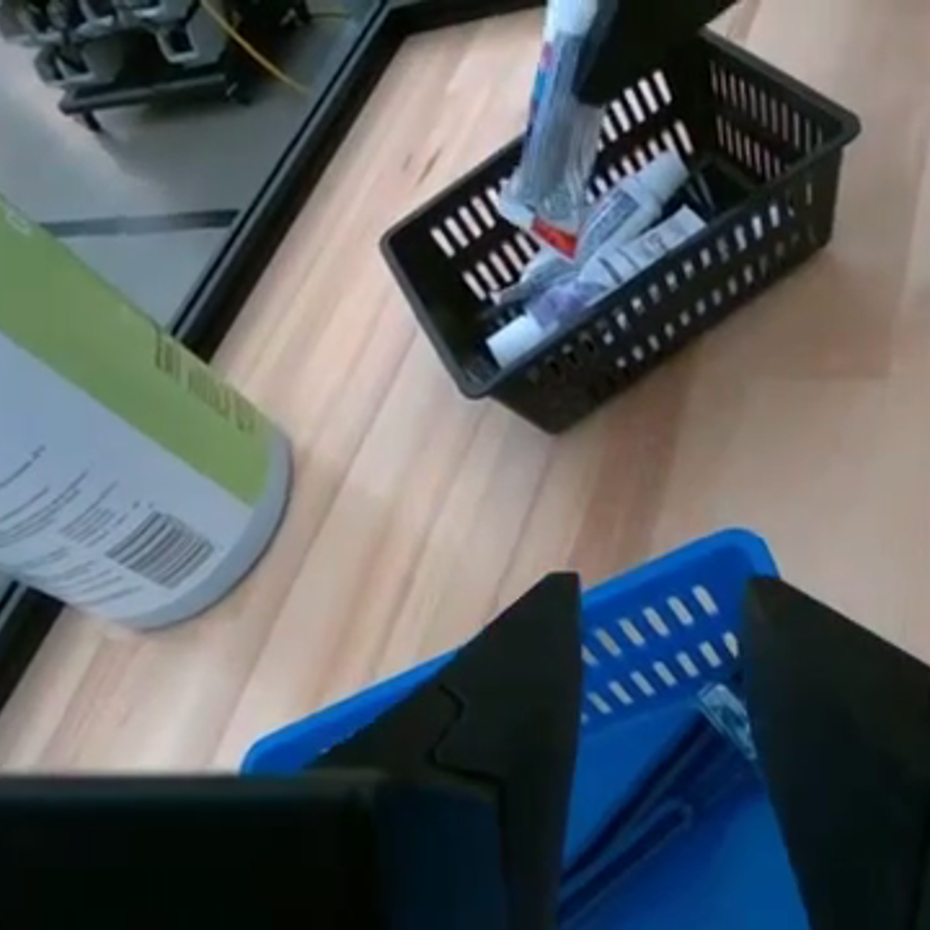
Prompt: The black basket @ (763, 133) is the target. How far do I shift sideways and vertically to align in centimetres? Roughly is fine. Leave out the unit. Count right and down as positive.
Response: [+6, -7]

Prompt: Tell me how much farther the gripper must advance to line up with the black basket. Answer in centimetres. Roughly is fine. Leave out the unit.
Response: 25

